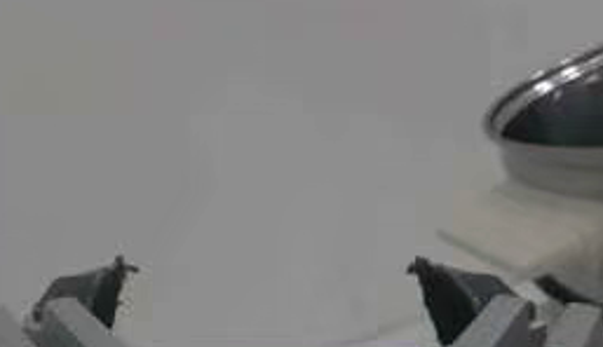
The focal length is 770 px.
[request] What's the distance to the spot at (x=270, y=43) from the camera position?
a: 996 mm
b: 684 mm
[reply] b
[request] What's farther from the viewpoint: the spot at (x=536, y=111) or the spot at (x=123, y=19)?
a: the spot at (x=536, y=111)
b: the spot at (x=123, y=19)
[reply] b
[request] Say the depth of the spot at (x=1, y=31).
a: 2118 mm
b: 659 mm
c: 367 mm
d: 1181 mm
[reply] b
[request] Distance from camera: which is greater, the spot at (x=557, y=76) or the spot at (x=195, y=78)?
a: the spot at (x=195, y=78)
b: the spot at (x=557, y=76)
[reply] a
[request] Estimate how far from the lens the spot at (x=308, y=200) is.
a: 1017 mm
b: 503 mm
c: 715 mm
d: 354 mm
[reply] c
